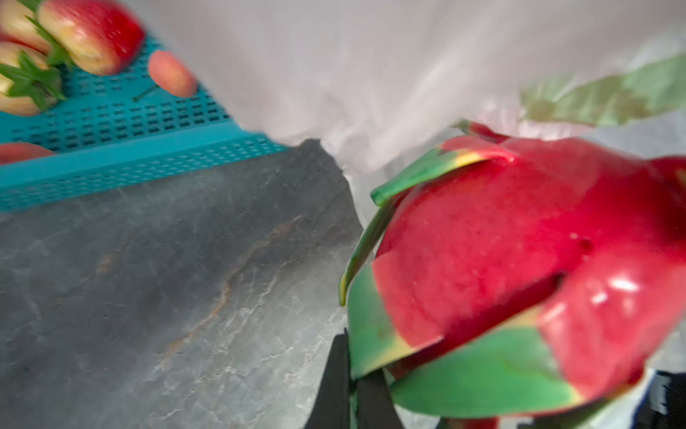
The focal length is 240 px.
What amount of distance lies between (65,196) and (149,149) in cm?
16.4

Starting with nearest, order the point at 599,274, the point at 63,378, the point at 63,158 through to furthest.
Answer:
the point at 599,274 < the point at 63,158 < the point at 63,378

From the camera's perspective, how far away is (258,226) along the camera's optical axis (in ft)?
0.826

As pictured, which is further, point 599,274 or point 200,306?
point 200,306

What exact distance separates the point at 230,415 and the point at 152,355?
8.7 cm

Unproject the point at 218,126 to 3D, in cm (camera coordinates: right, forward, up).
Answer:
(-8.4, 15.7, 5.2)

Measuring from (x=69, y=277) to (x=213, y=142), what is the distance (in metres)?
0.209

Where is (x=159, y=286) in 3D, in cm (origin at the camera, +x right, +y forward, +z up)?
(-17.9, 23.0, -6.7)

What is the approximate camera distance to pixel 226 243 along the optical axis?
0.245 m

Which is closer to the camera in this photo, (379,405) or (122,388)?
(379,405)

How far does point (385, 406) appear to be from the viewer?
6.1 centimetres

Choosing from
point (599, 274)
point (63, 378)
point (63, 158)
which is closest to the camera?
point (599, 274)

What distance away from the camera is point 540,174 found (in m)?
0.064

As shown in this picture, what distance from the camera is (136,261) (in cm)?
23.2

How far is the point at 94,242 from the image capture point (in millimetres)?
231

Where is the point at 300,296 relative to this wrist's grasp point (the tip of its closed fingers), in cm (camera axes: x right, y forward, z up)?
(-4.6, 14.8, -3.0)

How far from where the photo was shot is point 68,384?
20.7 cm

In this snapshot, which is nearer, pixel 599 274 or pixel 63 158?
pixel 599 274

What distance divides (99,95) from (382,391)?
0.370 m

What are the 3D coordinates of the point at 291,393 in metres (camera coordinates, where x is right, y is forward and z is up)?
(-0.052, 0.225, -0.159)

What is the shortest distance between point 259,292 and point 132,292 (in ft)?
0.381

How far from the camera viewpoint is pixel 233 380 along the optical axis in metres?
0.221

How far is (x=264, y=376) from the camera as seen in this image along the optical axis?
0.738 ft

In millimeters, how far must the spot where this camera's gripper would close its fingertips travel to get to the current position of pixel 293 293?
160

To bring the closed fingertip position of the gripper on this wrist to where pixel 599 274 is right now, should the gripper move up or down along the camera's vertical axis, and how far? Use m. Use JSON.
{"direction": "up", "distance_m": 0.037}

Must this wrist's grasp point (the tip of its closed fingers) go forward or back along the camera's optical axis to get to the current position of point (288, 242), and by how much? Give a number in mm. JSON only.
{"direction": "forward", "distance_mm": 158}

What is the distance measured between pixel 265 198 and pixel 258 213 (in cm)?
1.7
